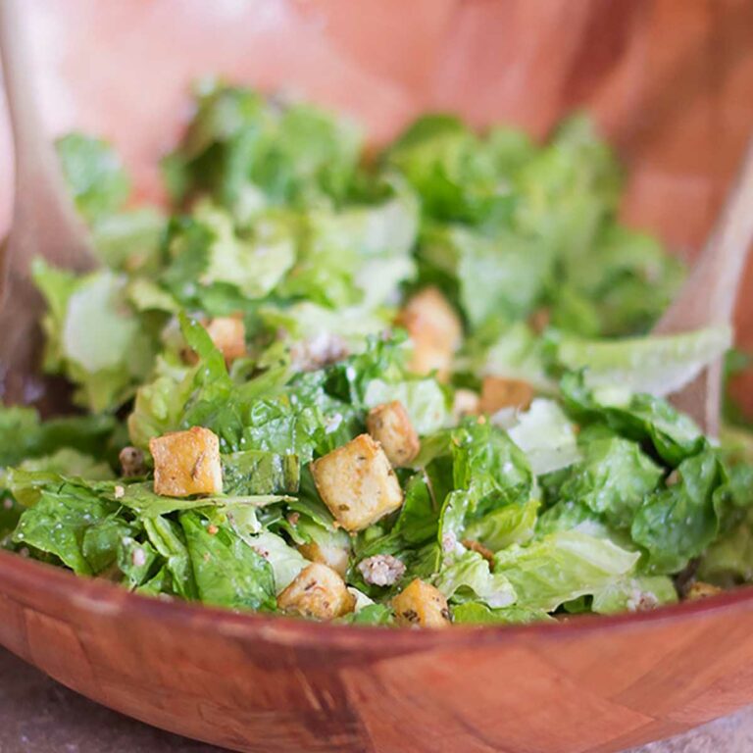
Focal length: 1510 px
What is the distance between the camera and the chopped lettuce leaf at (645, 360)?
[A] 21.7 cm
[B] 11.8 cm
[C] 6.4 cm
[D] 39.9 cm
D
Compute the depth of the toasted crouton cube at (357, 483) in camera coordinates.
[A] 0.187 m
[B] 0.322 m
B
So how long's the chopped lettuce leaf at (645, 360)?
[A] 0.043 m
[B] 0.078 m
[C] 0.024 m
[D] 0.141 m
A
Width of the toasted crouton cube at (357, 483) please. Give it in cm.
1.7 cm
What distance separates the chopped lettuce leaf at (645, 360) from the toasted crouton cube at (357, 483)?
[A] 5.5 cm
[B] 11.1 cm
B
